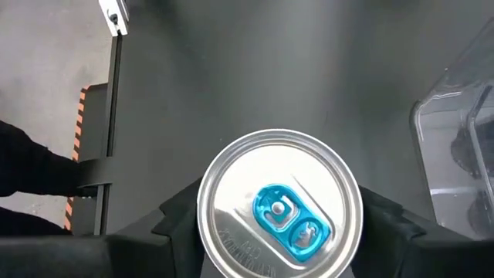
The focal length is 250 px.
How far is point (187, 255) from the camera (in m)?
0.069
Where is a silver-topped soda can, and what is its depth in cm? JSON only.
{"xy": [280, 215], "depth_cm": 7.9}
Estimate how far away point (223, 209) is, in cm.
8.0
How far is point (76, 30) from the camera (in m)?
1.402
